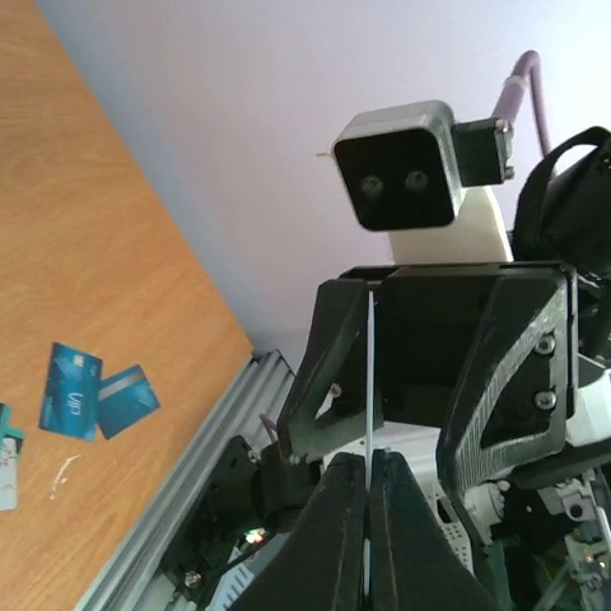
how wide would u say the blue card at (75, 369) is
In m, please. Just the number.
0.046
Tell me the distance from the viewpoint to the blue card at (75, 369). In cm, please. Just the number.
47.0
